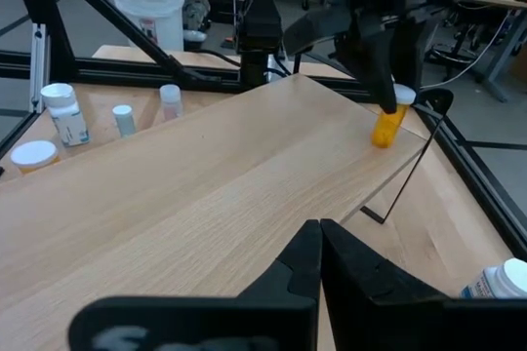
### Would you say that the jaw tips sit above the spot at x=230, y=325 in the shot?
Yes.

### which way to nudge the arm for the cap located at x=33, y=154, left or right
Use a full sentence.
To bring the tool in line with the cap located at x=33, y=154, nudge it left.

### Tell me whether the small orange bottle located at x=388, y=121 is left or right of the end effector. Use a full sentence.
The small orange bottle located at x=388, y=121 lies to the gripper's right.

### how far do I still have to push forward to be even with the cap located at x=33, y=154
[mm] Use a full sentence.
The axial distance from the jaws to the cap located at x=33, y=154 is 258 mm.

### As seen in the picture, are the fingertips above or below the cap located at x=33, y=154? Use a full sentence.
The fingertips appear below the cap located at x=33, y=154 in the picture.

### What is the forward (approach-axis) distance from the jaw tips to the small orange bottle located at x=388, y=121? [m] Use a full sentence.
The approach-axis offset between the TCP and the small orange bottle located at x=388, y=121 is 0.214 m.

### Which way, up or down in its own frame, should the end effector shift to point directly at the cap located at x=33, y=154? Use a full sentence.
In the gripper's frame, the vertical direction toward the cap located at x=33, y=154 is down.

